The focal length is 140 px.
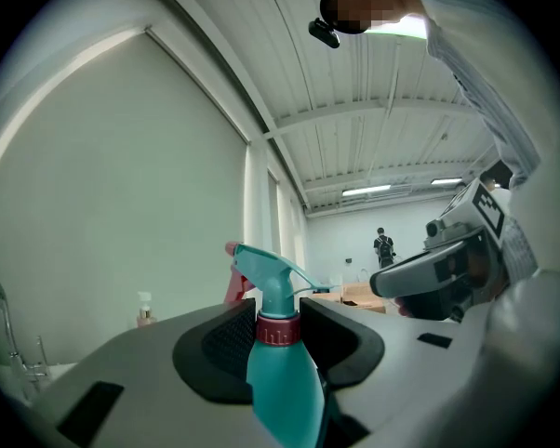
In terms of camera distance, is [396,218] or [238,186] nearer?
[238,186]

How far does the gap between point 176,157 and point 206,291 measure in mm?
828

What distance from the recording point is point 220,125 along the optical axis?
1.11m

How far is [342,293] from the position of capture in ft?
6.37

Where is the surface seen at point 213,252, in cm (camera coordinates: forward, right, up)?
(87.7, -44.6, -18.9)

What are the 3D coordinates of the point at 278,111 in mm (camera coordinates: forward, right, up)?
(1533, -15, 1457)

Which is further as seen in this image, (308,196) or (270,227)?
(308,196)

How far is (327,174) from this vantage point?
297.0 centimetres

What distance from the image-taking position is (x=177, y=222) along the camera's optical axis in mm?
652

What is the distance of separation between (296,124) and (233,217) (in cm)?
139.4

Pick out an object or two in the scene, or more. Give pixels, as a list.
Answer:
- spray bottle (283,381)

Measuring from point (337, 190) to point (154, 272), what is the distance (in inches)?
153.98

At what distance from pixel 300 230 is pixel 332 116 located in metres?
2.25

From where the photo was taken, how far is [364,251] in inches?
144.09

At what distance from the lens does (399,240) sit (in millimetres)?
3382

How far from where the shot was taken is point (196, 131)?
2.741 ft

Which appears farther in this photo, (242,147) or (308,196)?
(308,196)

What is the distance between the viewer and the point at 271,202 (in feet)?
6.94
